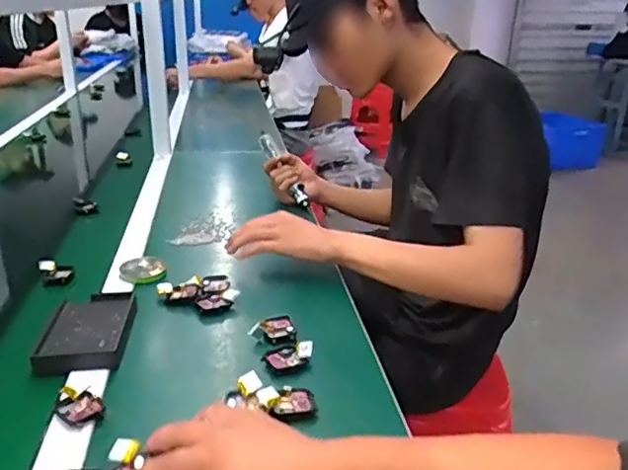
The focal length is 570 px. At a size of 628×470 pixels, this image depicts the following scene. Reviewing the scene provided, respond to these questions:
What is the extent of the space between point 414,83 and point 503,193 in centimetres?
26.4

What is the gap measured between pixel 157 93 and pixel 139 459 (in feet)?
3.43

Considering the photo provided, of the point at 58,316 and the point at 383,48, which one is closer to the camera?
the point at 58,316

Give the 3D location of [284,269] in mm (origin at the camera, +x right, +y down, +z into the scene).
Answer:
(-43, 51, 847)

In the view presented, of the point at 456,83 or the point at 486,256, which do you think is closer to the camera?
the point at 486,256

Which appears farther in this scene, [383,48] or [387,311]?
[387,311]

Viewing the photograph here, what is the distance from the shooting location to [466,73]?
2.729 ft

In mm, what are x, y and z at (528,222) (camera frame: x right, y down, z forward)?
(285, -16, 756)

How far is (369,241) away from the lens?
0.80 m

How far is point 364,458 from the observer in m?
0.42

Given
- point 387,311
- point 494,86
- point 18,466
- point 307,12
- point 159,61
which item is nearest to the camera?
point 18,466

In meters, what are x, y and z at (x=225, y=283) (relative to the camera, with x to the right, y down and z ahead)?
(-0.122, 0.068, 0.788)

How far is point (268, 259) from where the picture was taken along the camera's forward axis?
86.2 centimetres

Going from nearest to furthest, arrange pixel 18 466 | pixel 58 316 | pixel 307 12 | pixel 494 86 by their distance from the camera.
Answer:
pixel 18 466
pixel 58 316
pixel 494 86
pixel 307 12

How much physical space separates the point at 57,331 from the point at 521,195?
59.7 cm

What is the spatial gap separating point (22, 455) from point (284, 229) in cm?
41.9

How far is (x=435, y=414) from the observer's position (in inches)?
40.76

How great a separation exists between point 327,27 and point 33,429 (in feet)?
2.19

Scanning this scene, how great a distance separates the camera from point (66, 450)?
20.24 inches

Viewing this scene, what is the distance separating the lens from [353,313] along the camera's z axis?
74.9 cm

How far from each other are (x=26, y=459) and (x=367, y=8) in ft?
2.45

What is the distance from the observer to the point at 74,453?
1.663ft

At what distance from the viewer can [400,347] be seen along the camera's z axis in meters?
0.98
